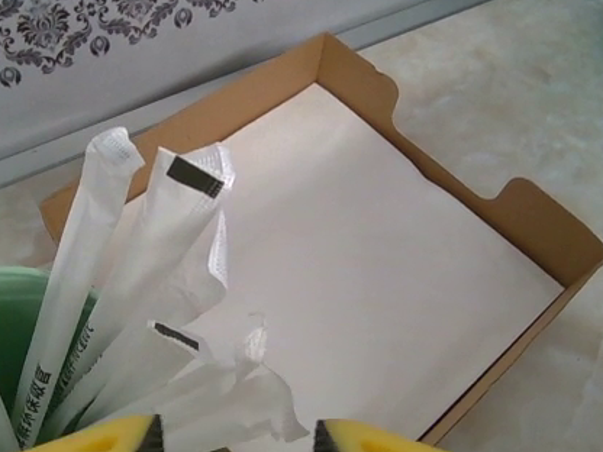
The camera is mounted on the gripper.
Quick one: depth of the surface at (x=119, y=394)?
Along the camera's viewing axis, the surface at (x=119, y=394) is 14.0 centimeters out.

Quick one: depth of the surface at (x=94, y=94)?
Along the camera's viewing axis, the surface at (x=94, y=94) is 38.6 centimeters out.

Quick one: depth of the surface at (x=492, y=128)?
Along the camera's viewing axis, the surface at (x=492, y=128) is 41.5 centimeters out.

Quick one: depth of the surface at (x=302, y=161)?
Along the camera's viewing axis, the surface at (x=302, y=161) is 35.8 centimeters out.

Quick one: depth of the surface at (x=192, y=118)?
Along the camera's viewing axis, the surface at (x=192, y=118) is 32.4 centimeters out.

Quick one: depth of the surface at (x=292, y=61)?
Along the camera's viewing axis, the surface at (x=292, y=61) is 35.8 centimeters out.

